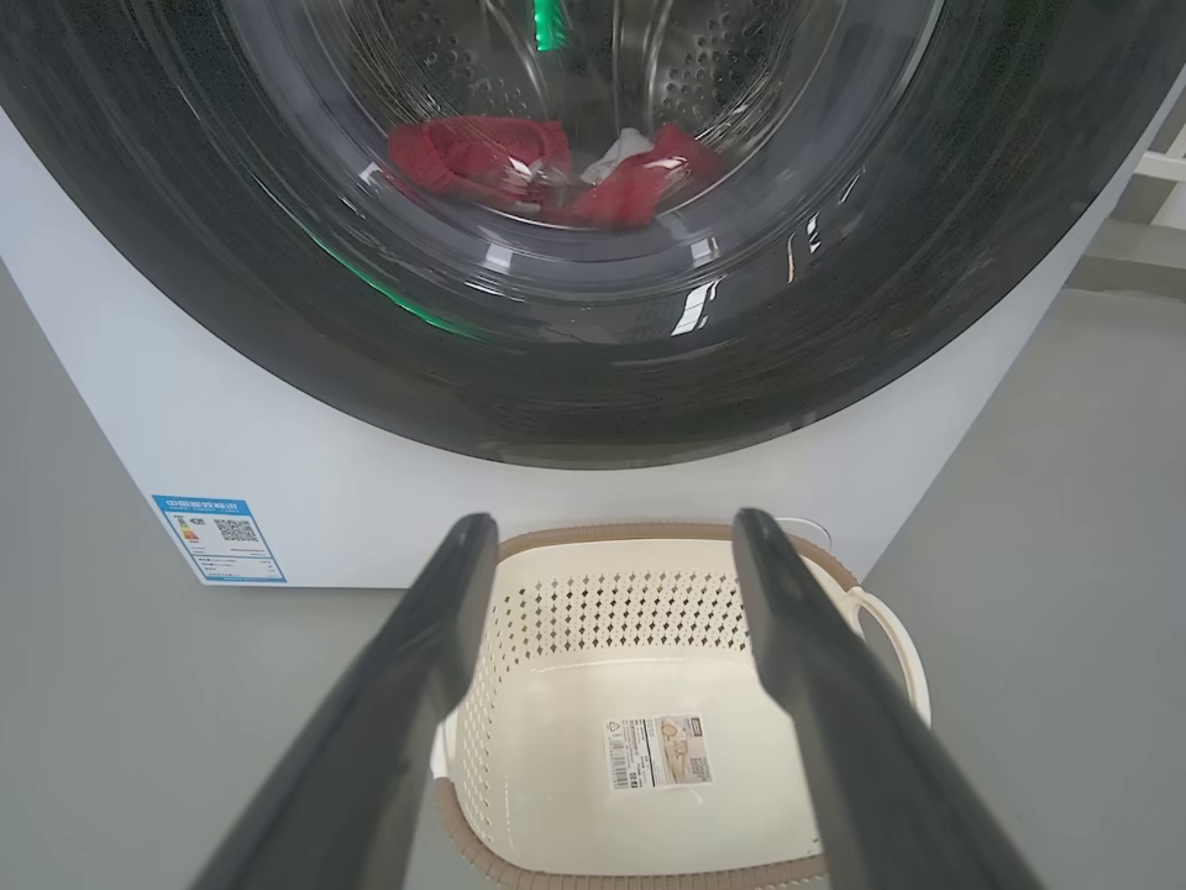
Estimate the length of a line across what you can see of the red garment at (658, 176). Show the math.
True span ~ 7.7 cm
Endpoints: (600, 227), (698, 143)
Span in pixels = sqrt((698 - 600)**2 + (227 - 143)**2) = 129 px
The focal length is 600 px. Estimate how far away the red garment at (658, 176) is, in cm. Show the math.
Distance = focal length * true span / span in pixels = 600 * 7.7 / 129 = 35.8 cm
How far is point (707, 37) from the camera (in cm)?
33.1
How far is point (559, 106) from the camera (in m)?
0.358
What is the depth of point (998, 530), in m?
0.673
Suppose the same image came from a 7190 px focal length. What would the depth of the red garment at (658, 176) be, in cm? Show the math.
Distance = focal length * true span / span in pixels = 7190 * 7.7 / 129 = 429.2 cm
